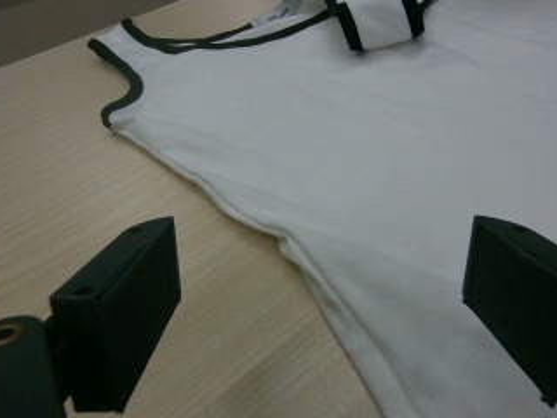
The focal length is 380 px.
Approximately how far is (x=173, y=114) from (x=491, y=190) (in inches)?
7.68

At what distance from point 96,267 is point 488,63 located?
249 millimetres

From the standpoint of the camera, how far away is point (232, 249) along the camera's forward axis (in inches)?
6.31

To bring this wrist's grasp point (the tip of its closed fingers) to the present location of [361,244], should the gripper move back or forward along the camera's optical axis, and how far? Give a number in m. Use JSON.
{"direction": "forward", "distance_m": 0.036}

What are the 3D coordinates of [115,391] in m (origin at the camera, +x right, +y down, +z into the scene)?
(-0.029, 0.033, 0.068)

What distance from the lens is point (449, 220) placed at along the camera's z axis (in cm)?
15.0

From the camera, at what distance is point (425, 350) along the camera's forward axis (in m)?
0.116

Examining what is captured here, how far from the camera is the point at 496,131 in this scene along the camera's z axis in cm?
18.2

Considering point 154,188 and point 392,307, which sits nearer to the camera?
point 392,307

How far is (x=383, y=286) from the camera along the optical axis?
5.28 inches

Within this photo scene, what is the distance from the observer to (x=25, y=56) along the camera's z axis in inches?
19.47

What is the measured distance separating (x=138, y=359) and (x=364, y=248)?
95 millimetres

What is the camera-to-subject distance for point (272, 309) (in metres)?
0.137

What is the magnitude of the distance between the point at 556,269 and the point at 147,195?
178 millimetres

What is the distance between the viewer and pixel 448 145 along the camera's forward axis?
0.591 ft

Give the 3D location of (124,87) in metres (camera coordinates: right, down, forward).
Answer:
(-0.123, -0.097, 0.304)

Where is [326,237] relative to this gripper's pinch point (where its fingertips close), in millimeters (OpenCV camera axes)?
(5, 5, 41)

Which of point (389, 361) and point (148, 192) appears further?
point (148, 192)

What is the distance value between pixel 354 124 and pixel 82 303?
6.78 inches

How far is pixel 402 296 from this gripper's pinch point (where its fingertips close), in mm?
42

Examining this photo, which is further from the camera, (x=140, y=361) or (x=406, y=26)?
(x=406, y=26)

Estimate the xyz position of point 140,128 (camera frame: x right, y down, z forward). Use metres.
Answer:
(-0.090, -0.053, 0.249)

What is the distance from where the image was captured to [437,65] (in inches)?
9.36

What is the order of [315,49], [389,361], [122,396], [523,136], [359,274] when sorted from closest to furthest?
[122,396] < [389,361] < [359,274] < [523,136] < [315,49]

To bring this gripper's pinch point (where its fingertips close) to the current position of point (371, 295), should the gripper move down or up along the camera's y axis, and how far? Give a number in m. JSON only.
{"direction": "down", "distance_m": 0.024}

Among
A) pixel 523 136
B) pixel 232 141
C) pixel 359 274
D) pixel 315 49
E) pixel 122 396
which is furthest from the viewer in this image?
pixel 315 49

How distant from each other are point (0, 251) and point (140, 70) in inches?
7.61
